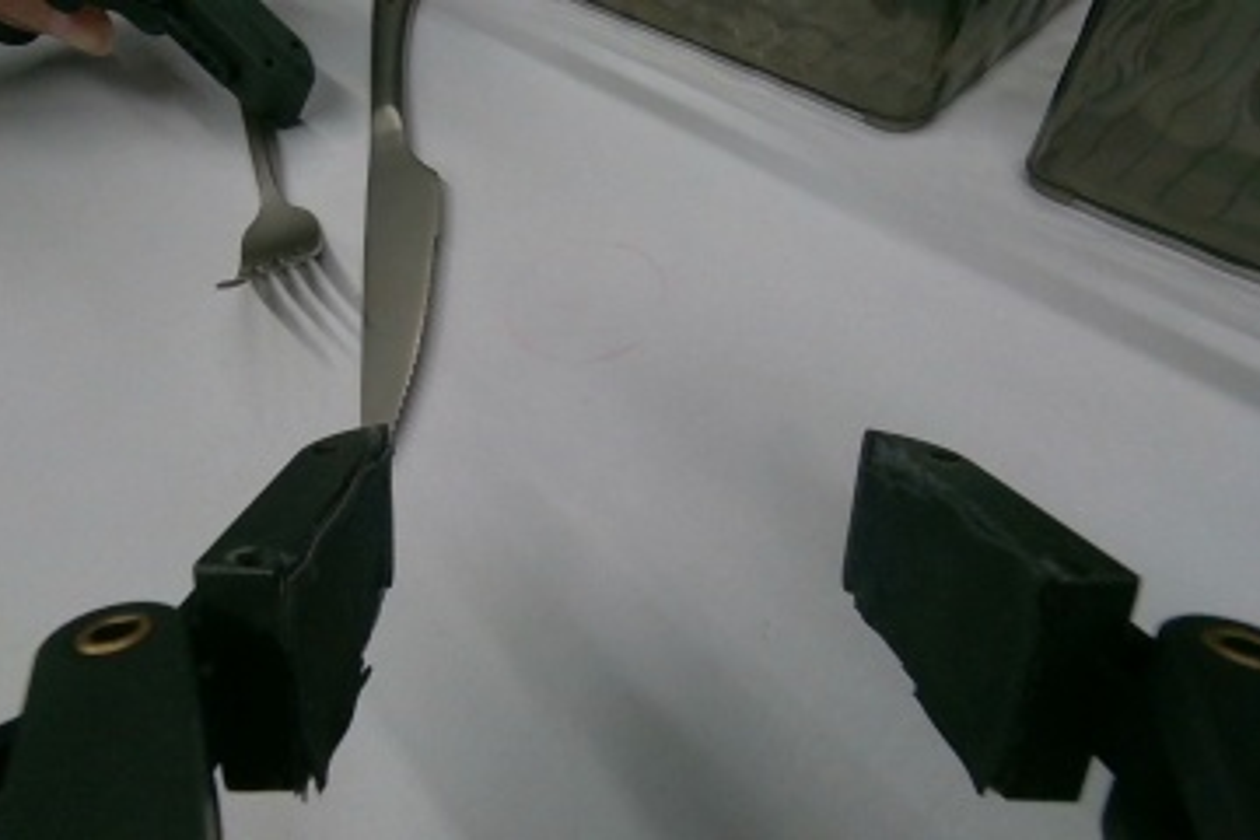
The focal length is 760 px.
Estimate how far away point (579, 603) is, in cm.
14.3
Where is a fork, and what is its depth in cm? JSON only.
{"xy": [285, 236], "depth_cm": 21.3}
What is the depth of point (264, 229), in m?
0.217
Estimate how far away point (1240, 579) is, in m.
0.126
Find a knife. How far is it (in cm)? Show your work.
Position in the image: (404, 183)
Opposite edges: (369, 212), (439, 214)
Size in pixels = √((439 − 369)² + (214 − 212)²) = 70 px
True size ≈ 2.0 cm
Depth = focal length × true size / size in pixels = 760 × 2.0 / 70 = 21.7 cm
